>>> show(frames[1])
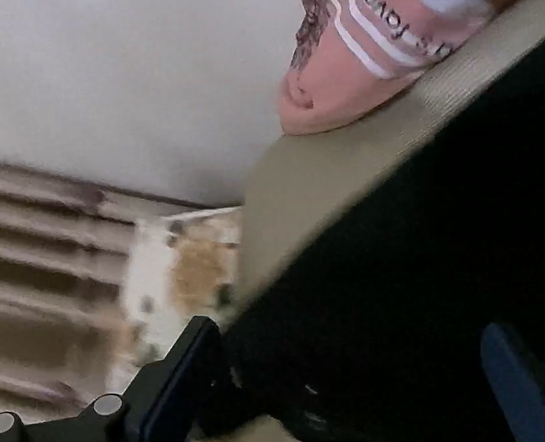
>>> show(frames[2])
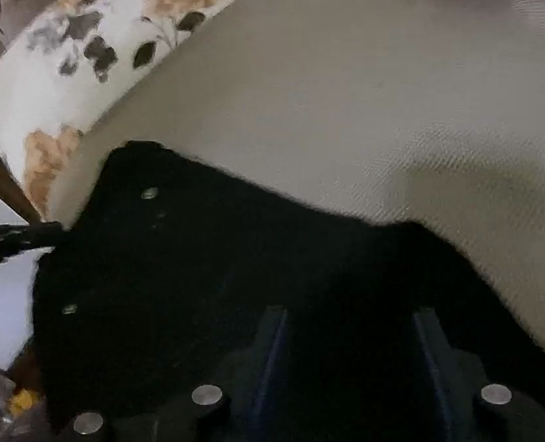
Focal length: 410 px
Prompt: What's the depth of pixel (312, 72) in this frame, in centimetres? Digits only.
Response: 34.1

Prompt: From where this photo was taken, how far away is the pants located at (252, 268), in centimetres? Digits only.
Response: 21.1

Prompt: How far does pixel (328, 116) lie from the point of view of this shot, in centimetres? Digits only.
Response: 28.5

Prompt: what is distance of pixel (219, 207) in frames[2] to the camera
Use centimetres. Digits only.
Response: 25.4

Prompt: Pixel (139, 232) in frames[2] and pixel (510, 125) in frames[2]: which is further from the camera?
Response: pixel (139, 232) in frames[2]

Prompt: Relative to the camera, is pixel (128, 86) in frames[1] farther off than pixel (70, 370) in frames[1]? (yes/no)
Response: no

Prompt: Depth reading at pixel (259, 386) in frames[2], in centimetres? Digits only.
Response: 8.6

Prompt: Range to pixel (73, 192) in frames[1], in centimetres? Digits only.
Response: 110.2

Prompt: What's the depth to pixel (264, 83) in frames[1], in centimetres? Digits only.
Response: 70.0

